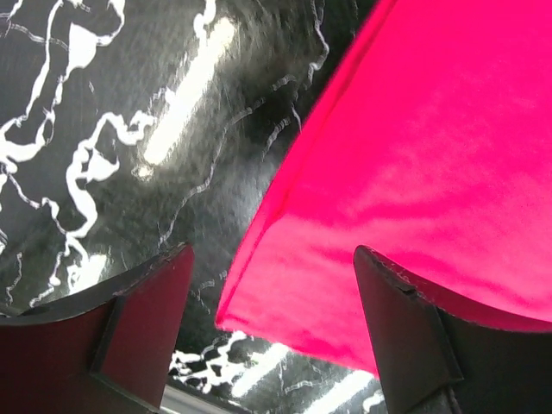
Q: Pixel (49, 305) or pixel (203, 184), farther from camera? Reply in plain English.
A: Of pixel (49, 305) and pixel (203, 184), the one sitting further away is pixel (203, 184).
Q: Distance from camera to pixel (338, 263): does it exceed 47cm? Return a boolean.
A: False
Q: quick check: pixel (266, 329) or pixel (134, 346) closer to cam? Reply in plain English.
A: In the comparison between pixel (266, 329) and pixel (134, 346), the closer to the camera is pixel (134, 346).
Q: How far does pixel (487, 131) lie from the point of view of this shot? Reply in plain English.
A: The distance from the camera to pixel (487, 131) comes out to 17.5cm.
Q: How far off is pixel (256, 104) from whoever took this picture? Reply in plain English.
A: Pixel (256, 104) lies at roughly 17.1cm from the camera.
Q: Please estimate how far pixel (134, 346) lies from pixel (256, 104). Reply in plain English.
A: The estimated distance from pixel (256, 104) to pixel (134, 346) is 12.5cm.
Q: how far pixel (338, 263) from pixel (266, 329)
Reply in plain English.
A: The real-world distance between pixel (338, 263) and pixel (266, 329) is approximately 7.5cm.
